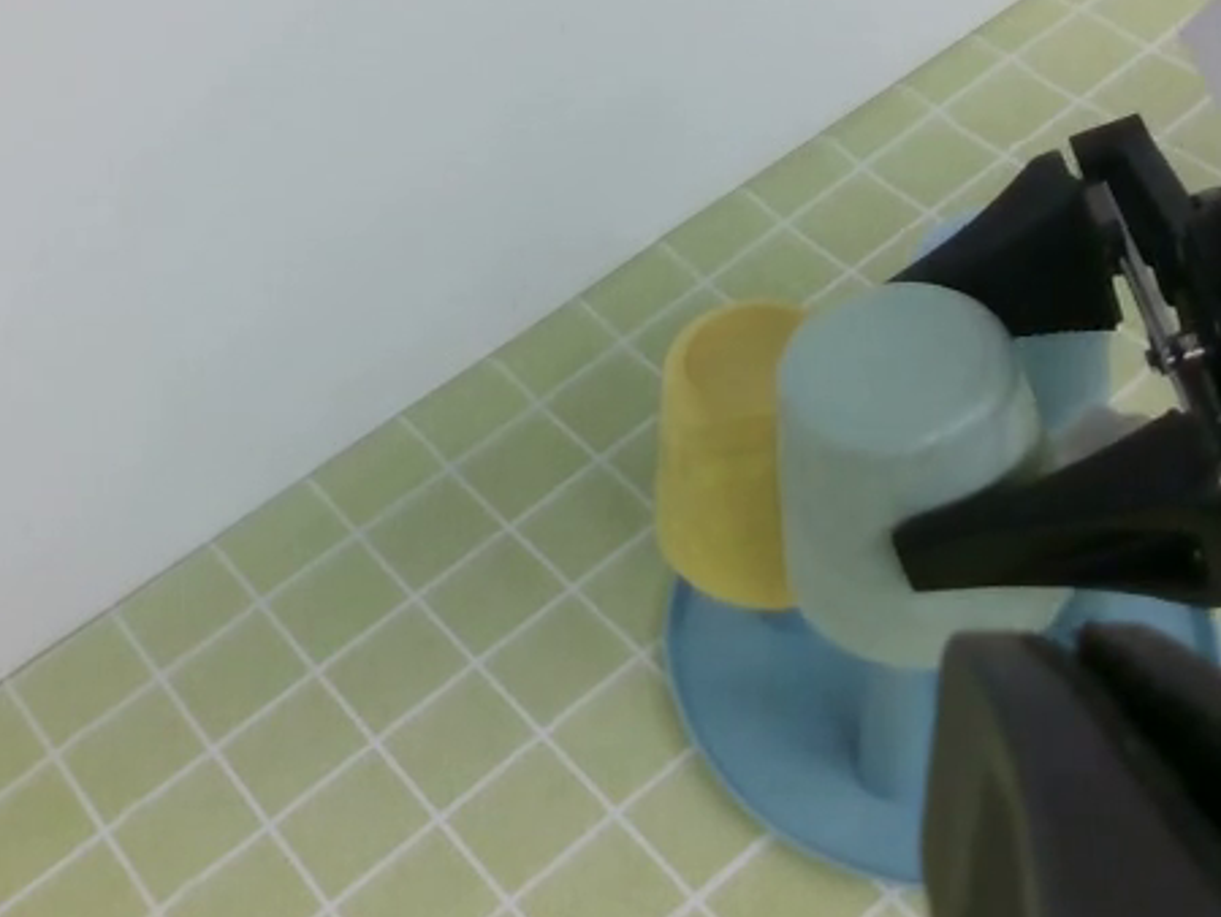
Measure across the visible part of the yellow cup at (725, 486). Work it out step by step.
Actual size ≈ 9.7 cm
Opposite edges: (720, 601), (734, 306)
Size in the image = sqrt((734 - 720)^2 + (601 - 306)^2) = 295 px
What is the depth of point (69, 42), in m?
0.466
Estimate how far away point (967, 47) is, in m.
0.763
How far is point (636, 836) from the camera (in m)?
0.537
